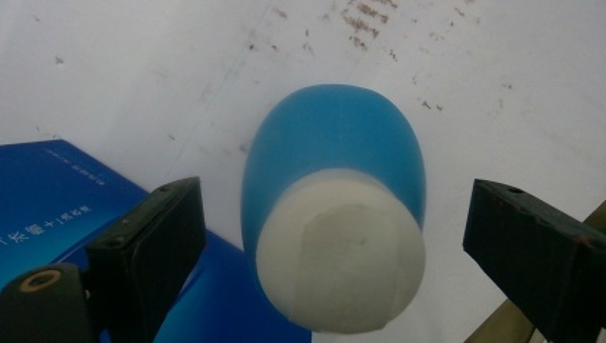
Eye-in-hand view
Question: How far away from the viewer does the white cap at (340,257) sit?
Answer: 4.9 centimetres

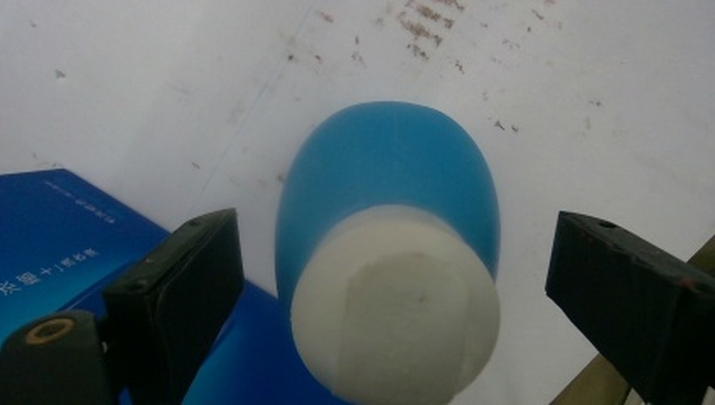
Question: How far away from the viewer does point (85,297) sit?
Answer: 16.5 centimetres

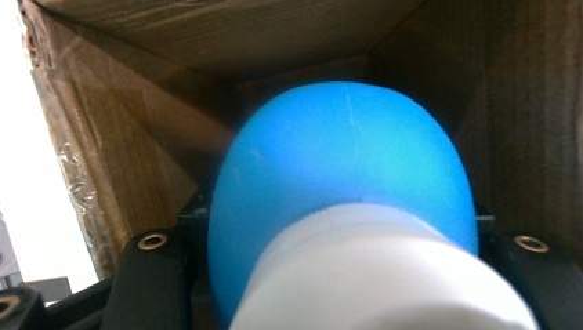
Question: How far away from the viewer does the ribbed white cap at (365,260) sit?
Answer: 5.5 centimetres

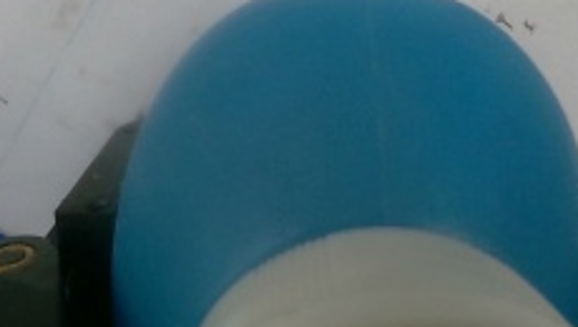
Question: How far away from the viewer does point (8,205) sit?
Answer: 21.9 centimetres

